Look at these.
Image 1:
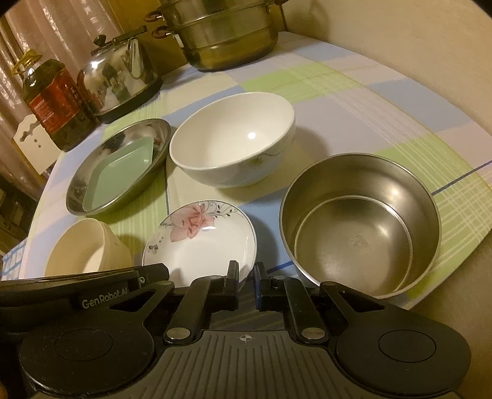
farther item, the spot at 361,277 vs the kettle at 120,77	The kettle at 120,77.
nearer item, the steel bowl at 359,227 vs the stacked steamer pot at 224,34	The steel bowl.
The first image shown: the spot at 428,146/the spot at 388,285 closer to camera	The spot at 388,285.
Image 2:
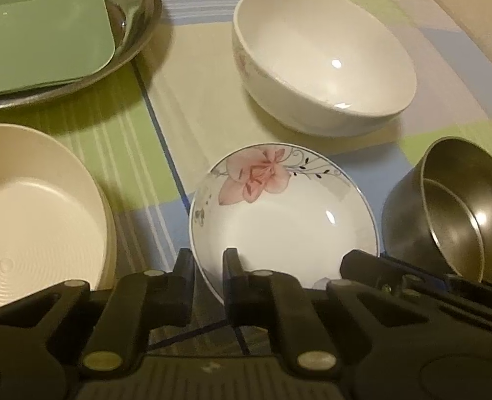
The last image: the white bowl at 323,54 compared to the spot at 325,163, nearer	The spot at 325,163.
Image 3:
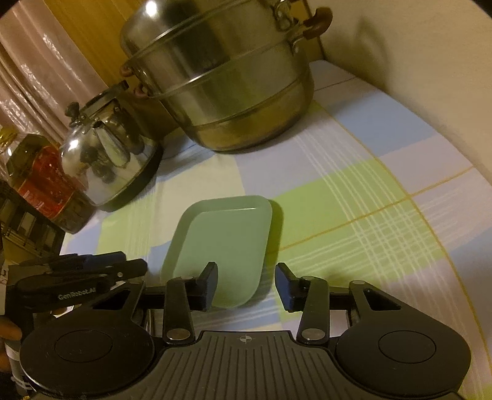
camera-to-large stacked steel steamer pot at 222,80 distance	263 millimeters.
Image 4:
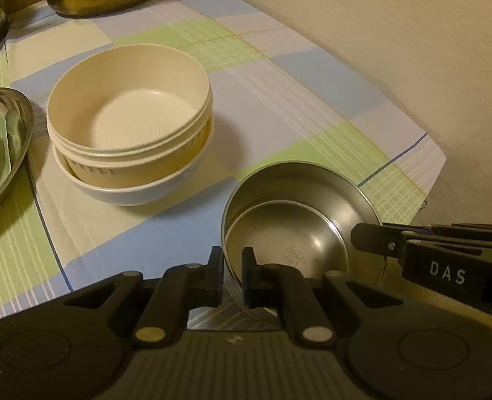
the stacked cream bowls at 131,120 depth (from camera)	224 millimeters.
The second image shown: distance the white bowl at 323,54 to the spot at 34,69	207 millimeters.
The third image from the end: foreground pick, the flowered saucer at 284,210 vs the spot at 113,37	The flowered saucer at 284,210.
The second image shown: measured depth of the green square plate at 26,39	221 millimeters.
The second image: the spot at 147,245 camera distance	189 millimeters.
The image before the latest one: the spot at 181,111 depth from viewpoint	322 millimeters.
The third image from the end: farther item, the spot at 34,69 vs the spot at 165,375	The spot at 34,69.
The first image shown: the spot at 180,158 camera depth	211 millimeters.
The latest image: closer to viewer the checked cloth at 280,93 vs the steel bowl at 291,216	The steel bowl.
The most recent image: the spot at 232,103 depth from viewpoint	313 millimeters.
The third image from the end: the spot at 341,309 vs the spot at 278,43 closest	The spot at 341,309.
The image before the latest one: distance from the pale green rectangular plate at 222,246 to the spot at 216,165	162 millimeters.
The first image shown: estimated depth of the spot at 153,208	272 millimeters.
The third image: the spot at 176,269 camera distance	286 millimeters.
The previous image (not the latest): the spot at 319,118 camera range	338 millimeters.
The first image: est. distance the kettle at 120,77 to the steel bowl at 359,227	605 millimeters.
